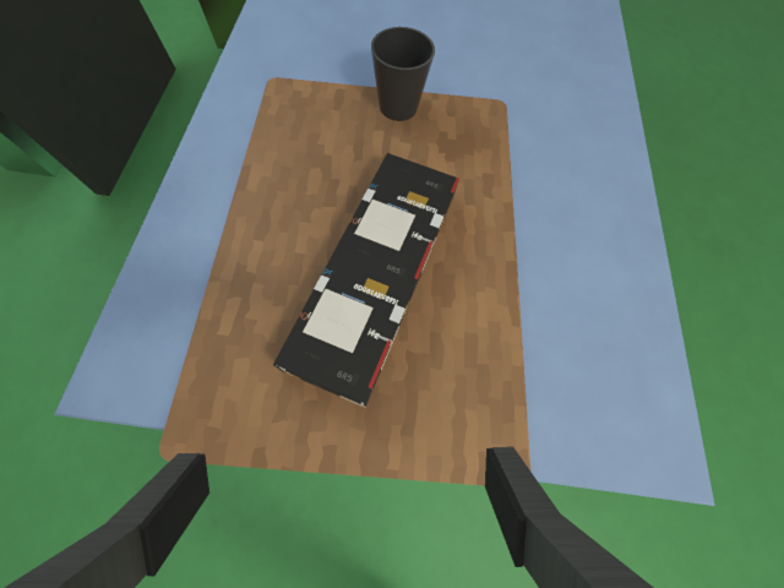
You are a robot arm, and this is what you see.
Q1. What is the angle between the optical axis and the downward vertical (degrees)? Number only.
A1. 22

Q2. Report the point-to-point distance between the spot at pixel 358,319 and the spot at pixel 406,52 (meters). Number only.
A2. 0.34

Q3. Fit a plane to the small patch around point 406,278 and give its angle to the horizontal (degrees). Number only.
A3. 0

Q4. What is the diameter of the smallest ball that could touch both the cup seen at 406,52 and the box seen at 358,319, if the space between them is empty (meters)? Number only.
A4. 0.08

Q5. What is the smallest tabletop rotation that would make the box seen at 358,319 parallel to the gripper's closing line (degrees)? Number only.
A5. 67

